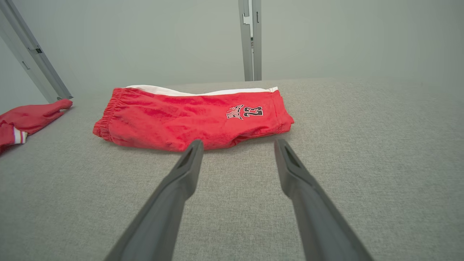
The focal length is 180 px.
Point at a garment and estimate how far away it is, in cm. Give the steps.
Position in the image: (157, 118)
Edge pixels: (102, 117), (293, 120)
Apparent size = √((293 - 102)² + (120 - 117)²) = 191 px
True size ≈ 30.2 cm
Distance = focal length × true size / apparent size = 180 × 30.2 / 191 = 28.5 cm
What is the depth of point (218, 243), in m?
0.178
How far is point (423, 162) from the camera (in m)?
0.213
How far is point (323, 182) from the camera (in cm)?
20.9
